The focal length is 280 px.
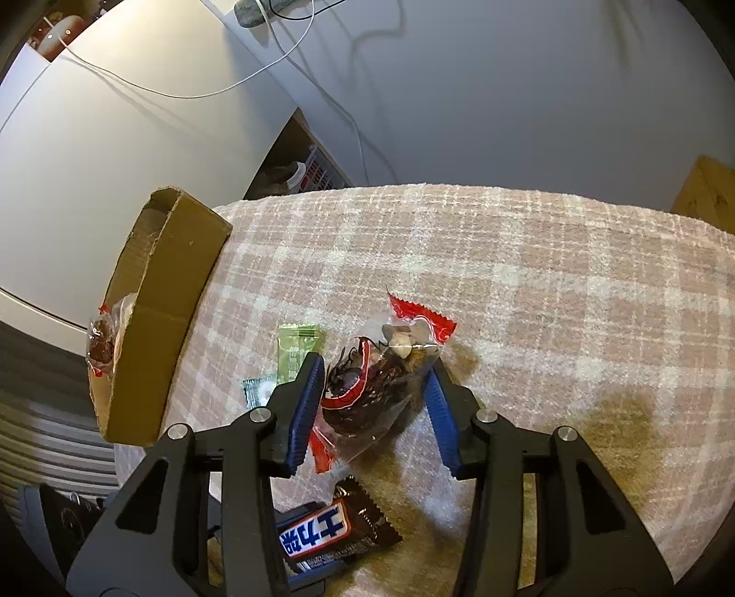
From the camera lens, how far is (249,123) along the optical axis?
0.476 metres

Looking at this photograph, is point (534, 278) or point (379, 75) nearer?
point (534, 278)

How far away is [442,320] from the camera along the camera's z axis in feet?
0.360

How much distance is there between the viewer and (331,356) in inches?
5.82

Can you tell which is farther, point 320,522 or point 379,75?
point 379,75

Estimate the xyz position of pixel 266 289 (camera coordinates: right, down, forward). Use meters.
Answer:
(-0.071, -0.001, 0.188)

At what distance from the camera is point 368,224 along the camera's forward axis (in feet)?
0.552

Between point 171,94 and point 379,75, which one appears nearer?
point 171,94

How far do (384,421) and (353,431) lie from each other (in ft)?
0.042

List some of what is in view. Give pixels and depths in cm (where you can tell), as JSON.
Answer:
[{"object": "cardboard box", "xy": [156, 312], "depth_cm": 18.7}, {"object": "clear snack bag", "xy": [368, 391]}]

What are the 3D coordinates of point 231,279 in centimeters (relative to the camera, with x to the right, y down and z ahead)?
(-11.2, -0.9, 21.1)

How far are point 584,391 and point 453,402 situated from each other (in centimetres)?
6.4

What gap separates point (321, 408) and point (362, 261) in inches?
3.41

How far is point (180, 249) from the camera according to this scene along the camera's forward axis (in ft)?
0.645

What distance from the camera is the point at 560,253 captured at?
0.369ft

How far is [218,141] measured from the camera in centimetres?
42.6

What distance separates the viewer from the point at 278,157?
25.84 inches

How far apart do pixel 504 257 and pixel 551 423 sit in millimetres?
80
